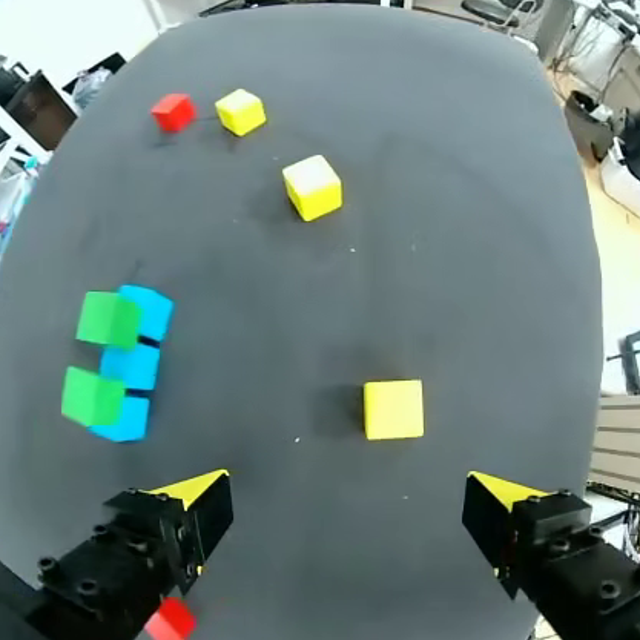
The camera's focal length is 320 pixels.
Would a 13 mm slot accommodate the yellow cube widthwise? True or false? false
